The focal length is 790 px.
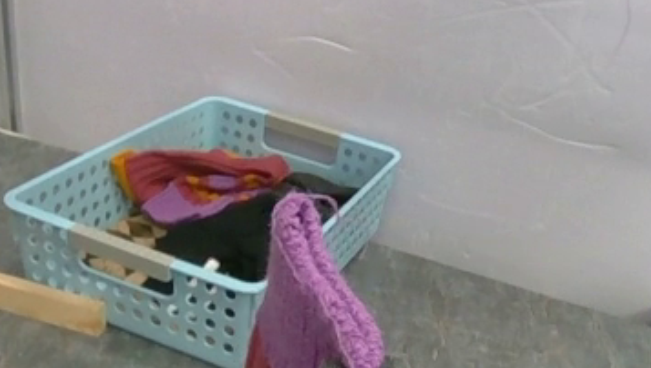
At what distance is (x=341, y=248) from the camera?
67.0 centimetres

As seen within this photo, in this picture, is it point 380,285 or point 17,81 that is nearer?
point 380,285

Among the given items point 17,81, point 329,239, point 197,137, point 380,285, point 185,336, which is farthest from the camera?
point 17,81

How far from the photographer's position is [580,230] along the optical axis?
719 mm

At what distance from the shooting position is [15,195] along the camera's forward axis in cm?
57.6

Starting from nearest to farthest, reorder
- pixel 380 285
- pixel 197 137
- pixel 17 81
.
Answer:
1. pixel 380 285
2. pixel 197 137
3. pixel 17 81

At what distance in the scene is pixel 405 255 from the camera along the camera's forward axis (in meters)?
0.741

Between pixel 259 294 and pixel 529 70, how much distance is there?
0.328 m

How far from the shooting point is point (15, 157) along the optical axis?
0.820 m

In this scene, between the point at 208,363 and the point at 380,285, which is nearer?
the point at 208,363

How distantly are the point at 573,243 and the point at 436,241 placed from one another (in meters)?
0.131

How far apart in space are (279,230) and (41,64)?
77.9 centimetres

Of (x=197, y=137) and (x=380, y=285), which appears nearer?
(x=380, y=285)

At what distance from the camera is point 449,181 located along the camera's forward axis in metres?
0.752

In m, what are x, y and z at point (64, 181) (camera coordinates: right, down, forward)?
(-0.201, -0.001, 0.628)

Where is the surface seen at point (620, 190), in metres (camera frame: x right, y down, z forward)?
(0.265, 0.006, 0.694)

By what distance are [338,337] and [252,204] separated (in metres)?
0.545

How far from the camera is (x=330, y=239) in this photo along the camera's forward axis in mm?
633

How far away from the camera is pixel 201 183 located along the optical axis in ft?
2.379

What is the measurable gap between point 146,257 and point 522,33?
0.370 metres

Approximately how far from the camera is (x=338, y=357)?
0.135m

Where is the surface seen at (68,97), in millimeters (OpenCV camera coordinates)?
(-274, -90, 880)

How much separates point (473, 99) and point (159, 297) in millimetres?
337
